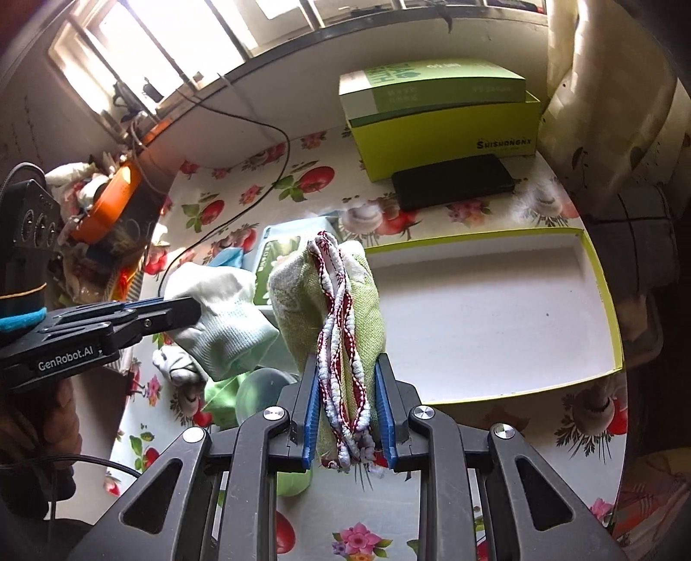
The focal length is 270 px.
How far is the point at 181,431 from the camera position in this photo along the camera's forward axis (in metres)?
0.295

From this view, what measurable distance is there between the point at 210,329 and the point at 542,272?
0.306 m

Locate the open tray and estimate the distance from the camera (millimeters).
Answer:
(497,315), 226 millimeters

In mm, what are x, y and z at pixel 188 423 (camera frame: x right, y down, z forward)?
(-223, 186, 297)

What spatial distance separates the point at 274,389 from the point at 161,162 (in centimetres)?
65.5

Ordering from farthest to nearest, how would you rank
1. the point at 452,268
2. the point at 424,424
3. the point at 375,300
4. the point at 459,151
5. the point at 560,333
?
the point at 459,151 > the point at 452,268 > the point at 560,333 > the point at 375,300 > the point at 424,424

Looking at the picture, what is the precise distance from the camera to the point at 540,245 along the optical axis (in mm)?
232

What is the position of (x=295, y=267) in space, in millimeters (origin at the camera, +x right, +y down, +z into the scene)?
(-25, -13, 131)

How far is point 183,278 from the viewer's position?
15.9 centimetres

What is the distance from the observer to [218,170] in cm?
55.2

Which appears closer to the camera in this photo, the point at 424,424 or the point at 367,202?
the point at 424,424

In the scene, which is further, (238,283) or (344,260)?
(238,283)

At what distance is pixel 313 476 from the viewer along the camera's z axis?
0.220m

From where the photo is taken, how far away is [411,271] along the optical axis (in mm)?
281

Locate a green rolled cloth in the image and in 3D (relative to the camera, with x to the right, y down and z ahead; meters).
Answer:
[333,298], at (-0.005, 0.002, 0.118)

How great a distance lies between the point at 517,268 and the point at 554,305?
0.188ft

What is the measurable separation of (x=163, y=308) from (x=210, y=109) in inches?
19.77

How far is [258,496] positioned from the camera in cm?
4.6

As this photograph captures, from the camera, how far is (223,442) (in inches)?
2.66
